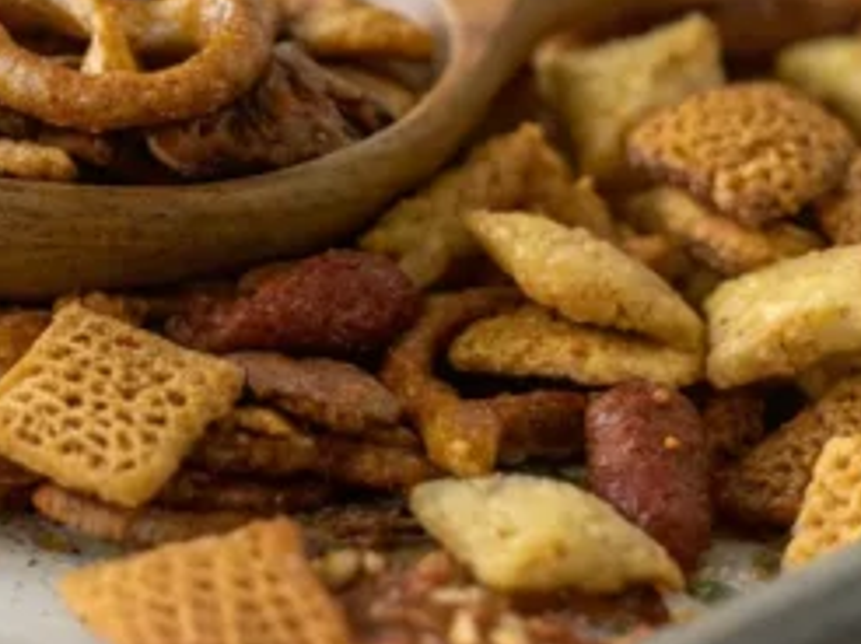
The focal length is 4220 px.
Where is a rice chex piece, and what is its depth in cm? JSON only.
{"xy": [222, 607], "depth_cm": 37.0}
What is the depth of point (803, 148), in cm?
43.3
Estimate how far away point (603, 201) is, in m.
0.441
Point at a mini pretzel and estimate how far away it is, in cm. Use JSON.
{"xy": [113, 33], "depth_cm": 41.3}
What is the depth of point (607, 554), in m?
0.381
